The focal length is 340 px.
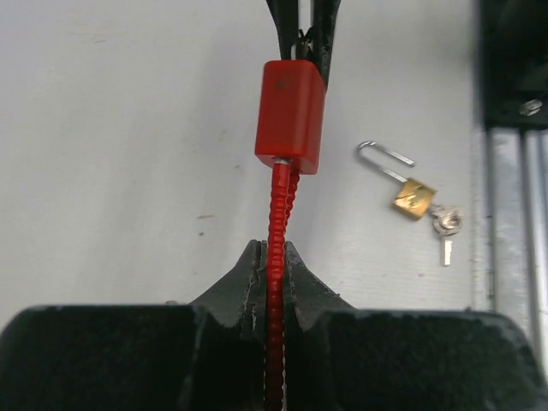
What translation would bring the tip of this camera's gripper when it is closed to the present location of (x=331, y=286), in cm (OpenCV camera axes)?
(4.7, 4.6, 12.9)

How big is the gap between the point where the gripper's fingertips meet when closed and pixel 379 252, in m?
0.162

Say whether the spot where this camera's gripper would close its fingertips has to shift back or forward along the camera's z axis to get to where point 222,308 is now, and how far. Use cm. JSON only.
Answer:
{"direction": "back", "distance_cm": 7.3}

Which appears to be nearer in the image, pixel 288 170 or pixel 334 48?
pixel 288 170

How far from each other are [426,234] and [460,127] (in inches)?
4.45

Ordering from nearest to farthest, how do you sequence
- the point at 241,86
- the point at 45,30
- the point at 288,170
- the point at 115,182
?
the point at 288,170 → the point at 115,182 → the point at 241,86 → the point at 45,30

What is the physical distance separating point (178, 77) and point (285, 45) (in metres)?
0.282

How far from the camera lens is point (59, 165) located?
1.127ft

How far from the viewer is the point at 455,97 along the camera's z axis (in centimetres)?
32.5

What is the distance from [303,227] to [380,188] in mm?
78

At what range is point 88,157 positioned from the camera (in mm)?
343

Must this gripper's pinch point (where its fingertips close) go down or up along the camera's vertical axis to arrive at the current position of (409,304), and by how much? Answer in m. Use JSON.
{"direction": "down", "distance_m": 0.058}

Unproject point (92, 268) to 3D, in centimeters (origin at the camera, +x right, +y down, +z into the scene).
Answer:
(-16.5, 5.4, 30.4)

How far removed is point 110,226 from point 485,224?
13.33 inches

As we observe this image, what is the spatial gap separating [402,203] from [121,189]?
26.2 centimetres

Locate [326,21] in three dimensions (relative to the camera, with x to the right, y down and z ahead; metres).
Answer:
(0.018, -0.064, 0.114)

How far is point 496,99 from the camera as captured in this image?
315 millimetres

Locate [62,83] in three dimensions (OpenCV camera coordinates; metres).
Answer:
(-0.241, -0.143, 0.379)

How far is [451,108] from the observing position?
1.056ft

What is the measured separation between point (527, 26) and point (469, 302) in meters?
0.246

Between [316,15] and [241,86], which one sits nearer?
[316,15]

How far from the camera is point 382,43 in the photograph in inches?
13.93

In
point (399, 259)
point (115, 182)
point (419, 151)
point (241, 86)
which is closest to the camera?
point (399, 259)

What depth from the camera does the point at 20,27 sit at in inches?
16.33

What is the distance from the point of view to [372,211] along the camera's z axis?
295 millimetres

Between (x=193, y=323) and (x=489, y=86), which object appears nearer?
(x=193, y=323)

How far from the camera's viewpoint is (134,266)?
11.82 inches
